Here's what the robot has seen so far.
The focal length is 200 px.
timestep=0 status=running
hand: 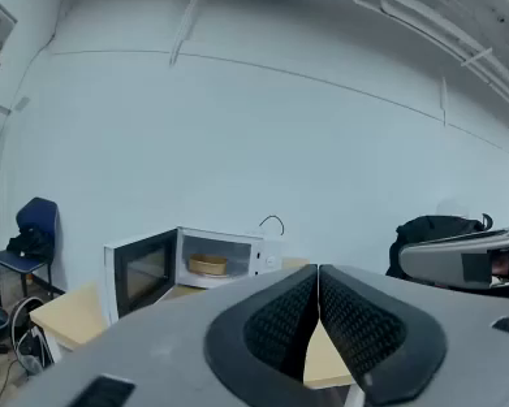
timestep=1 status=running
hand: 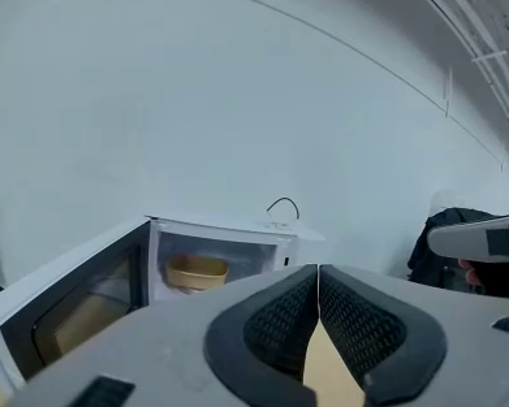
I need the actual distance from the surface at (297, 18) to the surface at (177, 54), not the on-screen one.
The 3D distance between the surface at (297, 18) and the surface at (177, 54) comes to 0.73 m.
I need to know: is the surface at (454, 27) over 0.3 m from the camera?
yep
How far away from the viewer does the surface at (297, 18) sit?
The surface at (297, 18) lies at roughly 0.84 m from the camera.
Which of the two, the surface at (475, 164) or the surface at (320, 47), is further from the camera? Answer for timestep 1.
Of the surface at (475, 164) and the surface at (320, 47), the one with the larger depth is the surface at (475, 164).
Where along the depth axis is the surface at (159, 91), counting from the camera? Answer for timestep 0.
The distance between the lens and the surface at (159, 91) is 1.25 m.
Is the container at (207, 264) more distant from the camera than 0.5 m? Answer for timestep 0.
yep
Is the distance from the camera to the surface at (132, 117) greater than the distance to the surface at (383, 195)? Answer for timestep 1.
nope
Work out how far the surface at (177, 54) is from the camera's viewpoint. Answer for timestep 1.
Along the camera's viewing axis, the surface at (177, 54) is 0.80 m out.
